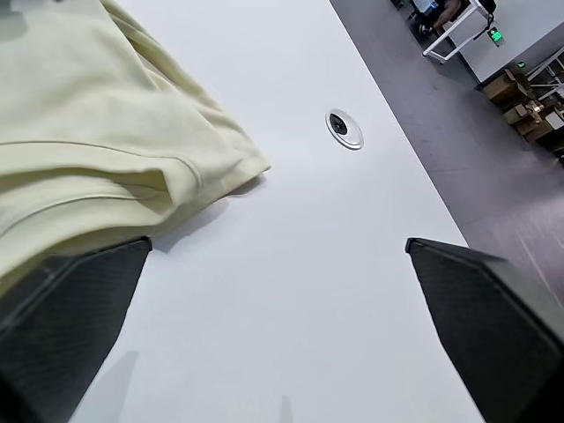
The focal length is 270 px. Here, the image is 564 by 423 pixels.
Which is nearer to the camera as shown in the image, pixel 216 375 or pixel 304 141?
pixel 216 375

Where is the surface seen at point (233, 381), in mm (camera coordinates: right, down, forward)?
(-26, 85, 147)

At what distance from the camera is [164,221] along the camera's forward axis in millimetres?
157

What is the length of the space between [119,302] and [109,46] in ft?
0.609

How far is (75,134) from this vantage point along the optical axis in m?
0.147

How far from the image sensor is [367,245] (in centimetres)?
25.6

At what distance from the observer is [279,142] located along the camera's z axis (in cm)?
25.0

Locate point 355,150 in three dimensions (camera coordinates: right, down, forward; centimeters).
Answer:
(8.7, -9.0, 31.6)

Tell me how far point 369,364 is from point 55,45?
298 millimetres

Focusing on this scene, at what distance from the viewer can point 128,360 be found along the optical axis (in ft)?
0.413

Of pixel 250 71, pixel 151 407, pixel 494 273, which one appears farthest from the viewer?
pixel 250 71

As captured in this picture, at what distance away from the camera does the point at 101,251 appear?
7.3 centimetres

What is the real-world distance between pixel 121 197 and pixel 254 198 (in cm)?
9.0

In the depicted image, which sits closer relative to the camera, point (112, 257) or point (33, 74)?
point (112, 257)

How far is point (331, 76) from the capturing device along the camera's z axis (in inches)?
14.08

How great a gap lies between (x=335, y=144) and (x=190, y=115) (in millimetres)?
165

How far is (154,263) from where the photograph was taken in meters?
0.149

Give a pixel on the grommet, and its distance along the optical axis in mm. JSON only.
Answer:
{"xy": [344, 128], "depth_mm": 322}
